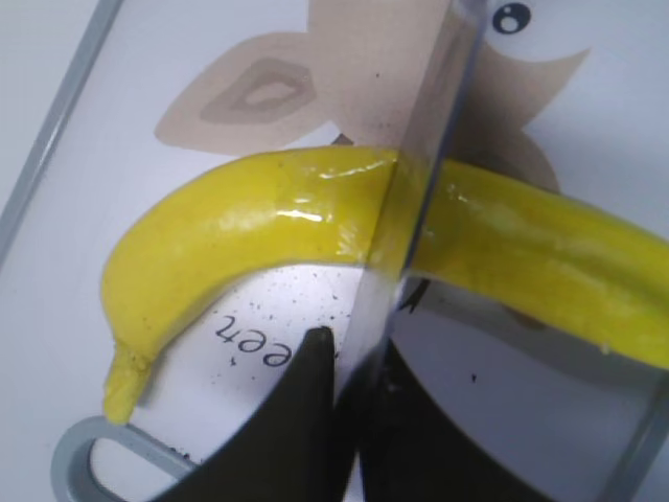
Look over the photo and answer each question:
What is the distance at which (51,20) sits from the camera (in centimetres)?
18.3

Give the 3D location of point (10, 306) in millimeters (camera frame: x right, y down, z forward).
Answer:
(-116, 26, 186)

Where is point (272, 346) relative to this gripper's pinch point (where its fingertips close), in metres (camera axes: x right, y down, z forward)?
(-0.024, 0.007, 0.055)

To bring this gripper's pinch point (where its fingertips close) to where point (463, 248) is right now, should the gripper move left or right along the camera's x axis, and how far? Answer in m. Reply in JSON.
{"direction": "right", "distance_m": 0.031}

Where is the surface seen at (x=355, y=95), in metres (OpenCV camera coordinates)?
(0.007, -0.046, 0.170)

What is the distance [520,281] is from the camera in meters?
0.134

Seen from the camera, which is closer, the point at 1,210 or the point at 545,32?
the point at 545,32

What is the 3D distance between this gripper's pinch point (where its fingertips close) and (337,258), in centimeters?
3.3

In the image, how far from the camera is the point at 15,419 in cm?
18.8

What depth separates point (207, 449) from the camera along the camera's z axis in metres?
0.180

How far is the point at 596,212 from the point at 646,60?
0.191 ft

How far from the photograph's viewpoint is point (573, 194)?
0.538 ft

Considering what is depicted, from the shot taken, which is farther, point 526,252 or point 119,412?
point 119,412

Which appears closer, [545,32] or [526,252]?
[526,252]

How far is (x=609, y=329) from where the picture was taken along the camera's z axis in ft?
0.435

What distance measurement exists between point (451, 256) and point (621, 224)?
0.152 ft

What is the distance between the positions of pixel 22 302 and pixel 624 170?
0.684 ft

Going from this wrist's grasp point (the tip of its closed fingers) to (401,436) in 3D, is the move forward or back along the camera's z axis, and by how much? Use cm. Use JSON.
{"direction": "back", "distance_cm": 4.4}

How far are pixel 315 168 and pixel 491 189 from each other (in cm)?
4.8

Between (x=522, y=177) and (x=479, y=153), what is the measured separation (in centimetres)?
1.6

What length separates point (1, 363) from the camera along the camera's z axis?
0.187 m

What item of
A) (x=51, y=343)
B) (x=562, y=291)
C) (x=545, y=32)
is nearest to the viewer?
(x=562, y=291)

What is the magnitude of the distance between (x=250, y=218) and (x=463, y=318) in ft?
0.255

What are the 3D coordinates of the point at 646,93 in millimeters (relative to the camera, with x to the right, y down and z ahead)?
(97, -43, 161)

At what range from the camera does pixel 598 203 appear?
16.3cm

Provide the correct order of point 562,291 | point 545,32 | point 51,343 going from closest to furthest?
point 562,291
point 545,32
point 51,343

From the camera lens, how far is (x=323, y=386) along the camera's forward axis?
0.093 meters
